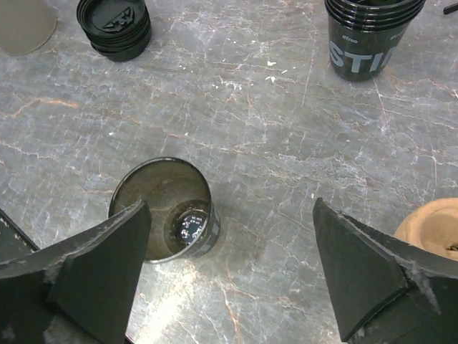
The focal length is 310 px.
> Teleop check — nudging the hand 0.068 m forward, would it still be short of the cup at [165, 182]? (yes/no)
Yes
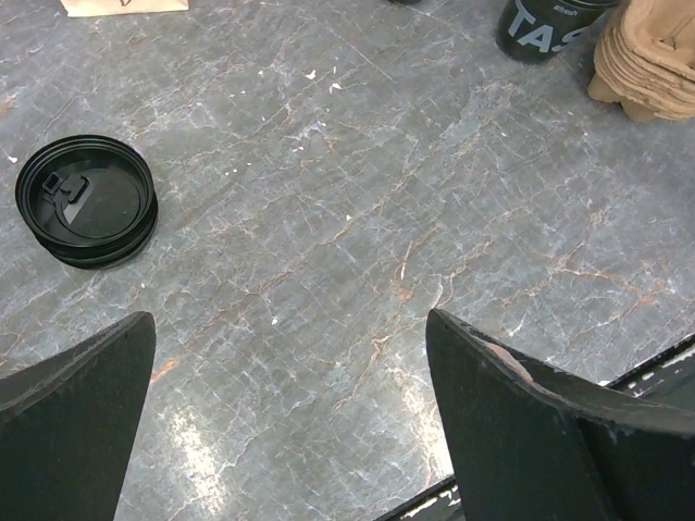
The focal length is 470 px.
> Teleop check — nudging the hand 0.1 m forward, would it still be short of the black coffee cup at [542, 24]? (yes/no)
Yes
